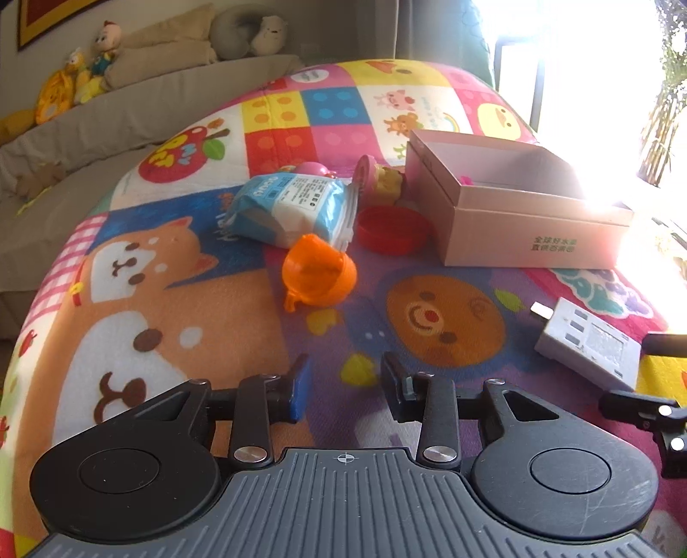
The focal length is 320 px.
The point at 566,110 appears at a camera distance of 1831 millimetres.
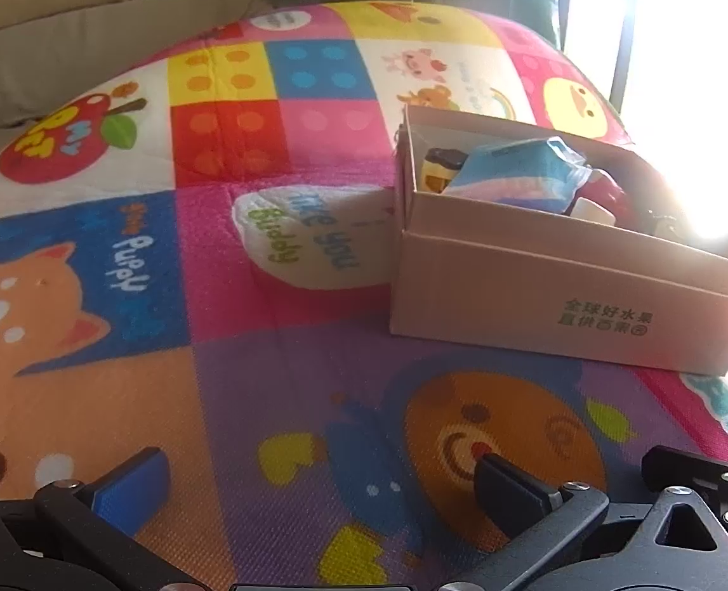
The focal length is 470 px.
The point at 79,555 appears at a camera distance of 64 millimetres.
